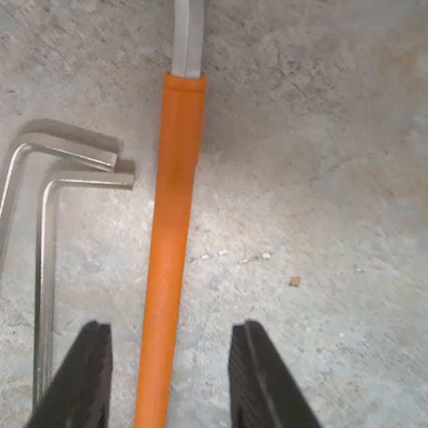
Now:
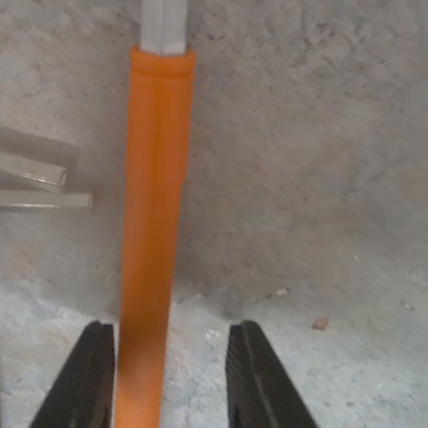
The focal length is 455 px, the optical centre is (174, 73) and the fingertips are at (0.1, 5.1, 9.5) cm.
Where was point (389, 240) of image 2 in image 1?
[343, 217]
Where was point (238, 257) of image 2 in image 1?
[234, 227]
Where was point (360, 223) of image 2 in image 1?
[321, 203]
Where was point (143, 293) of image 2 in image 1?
[164, 256]
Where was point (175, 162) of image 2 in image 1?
[191, 154]
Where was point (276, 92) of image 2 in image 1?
[261, 107]
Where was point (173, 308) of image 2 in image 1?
[186, 267]
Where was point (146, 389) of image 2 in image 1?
[163, 336]
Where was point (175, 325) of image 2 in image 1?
[188, 281]
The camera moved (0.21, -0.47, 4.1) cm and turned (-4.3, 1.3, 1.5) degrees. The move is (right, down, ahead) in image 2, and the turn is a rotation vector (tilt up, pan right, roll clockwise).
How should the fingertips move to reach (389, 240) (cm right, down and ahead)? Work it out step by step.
Same point in image 1: (343, 217)
Lens distortion: small
Corrected for the turn = (343, 217) rotated by (4.3, -1.3, -1.5) degrees = (331, 175)
Shift in y = 175 - 240 = -65 px
Pixels from centre = 175 - 73 = 102 px
Depth = (focal length × move down - pixels from centre × move ahead) / shift = (455 × (-0.47) - 102 × 4.1) / (-65) = (-213.85 - 418.2) / (-65) = -632.05 / (-65) = 9.7 cm
Right of the camera ≈ 4.6 cm
Down from the camera ≈ 3.3 cm
From the fingertips = (right, down, depth) - fingertips = (4.6, 3.3, 9.7) - (0.1, 5.1, 9.5) = (4.5, -1.8, 0.2) cm
If I closed now, would that point be between the fingertips? maybe
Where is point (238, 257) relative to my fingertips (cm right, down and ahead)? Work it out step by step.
Same point in image 1: (234, 227)
Lens distortion: small
Corrected for the turn = (234, 227) rotated by (4.3, -1.3, -1.5) degrees = (226, 188)
Shift in y = 188 - 257 = -69 px
Pixels from centre = 188 - 73 = 115 px
Depth = (focal length × move down - pixels from centre × move ahead) / shift = (455 × (-0.47) - 115 × 4.1) / (-69) = (-213.85 - 471.5) / (-69) = -685.35 / (-69) = 9.9 cm
Right of the camera ≈ 1.4 cm
Down from the camera ≈ 3.7 cm
From the fingertips = (right, down, depth) - fingertips = (1.4, 3.7, 9.9) - (0.1, 5.1, 9.5) = (1.3, -1.4, 0.4) cm
If I closed now, would that point be between the fingertips? maybe
